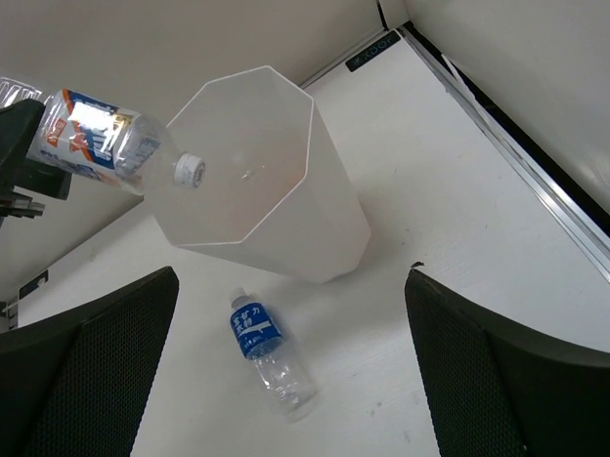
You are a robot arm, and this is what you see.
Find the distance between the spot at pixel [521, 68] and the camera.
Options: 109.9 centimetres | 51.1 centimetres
51.1 centimetres
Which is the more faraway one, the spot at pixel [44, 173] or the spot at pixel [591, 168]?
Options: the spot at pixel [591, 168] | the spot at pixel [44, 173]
the spot at pixel [591, 168]
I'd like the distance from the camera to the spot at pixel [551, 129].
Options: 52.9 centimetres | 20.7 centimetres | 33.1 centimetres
52.9 centimetres
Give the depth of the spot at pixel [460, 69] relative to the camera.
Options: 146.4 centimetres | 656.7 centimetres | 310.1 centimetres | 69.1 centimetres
69.1 centimetres
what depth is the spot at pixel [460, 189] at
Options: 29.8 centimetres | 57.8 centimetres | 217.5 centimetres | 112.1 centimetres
57.8 centimetres
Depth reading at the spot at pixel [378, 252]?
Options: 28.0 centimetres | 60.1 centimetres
60.1 centimetres
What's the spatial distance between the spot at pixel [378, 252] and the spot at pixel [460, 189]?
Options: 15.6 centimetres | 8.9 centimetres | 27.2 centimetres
15.6 centimetres
